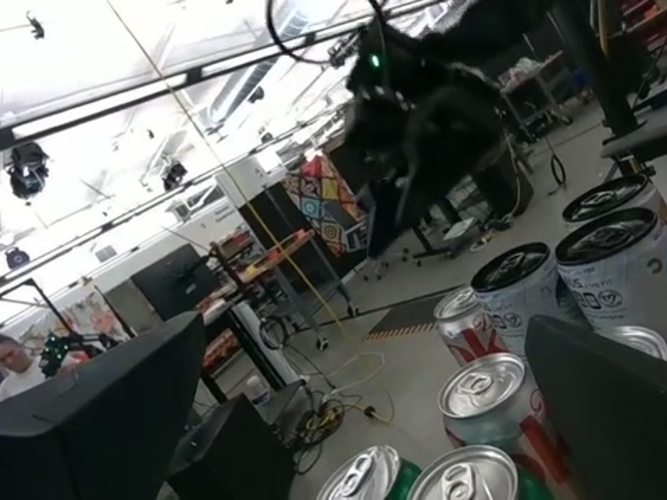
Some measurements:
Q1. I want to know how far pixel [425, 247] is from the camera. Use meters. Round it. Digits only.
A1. 4.5

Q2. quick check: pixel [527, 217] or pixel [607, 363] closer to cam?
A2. pixel [607, 363]

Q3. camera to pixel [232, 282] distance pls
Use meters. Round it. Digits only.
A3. 3.5

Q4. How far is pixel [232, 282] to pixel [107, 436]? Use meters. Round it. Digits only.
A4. 3.5

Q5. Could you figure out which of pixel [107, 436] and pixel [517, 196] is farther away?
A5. pixel [517, 196]

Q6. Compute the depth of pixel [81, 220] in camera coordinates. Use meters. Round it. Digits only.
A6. 4.4

